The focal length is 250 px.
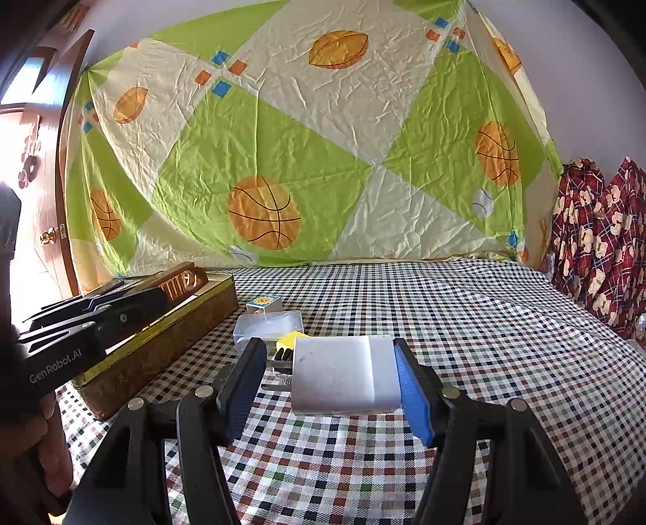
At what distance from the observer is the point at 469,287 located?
383mm

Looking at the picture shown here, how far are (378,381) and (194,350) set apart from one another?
243mm

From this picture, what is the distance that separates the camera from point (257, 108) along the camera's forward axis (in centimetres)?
41.8

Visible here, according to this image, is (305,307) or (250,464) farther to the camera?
(305,307)

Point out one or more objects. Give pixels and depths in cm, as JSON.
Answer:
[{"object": "white block", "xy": [343, 374], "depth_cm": 10.1}, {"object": "checkered tabletop", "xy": [464, 323], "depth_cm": 28.0}]

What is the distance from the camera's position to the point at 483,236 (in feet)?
1.579

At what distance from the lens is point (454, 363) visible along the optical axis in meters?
0.213

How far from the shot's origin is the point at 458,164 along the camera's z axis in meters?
0.440

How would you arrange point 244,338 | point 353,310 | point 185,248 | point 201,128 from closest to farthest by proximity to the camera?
point 244,338 < point 353,310 < point 201,128 < point 185,248

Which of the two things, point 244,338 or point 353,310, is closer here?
point 244,338

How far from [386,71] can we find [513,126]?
1.112 ft

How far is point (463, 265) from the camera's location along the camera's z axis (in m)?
0.467

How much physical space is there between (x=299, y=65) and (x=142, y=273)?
2.156 ft

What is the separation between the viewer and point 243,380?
8.4cm

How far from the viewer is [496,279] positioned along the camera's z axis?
0.392m

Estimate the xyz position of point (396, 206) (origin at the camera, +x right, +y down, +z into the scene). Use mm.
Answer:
(143, -147, 478)

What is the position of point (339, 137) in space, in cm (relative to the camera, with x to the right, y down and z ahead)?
(2.7, -28.0, 43.8)

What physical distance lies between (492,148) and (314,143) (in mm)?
406
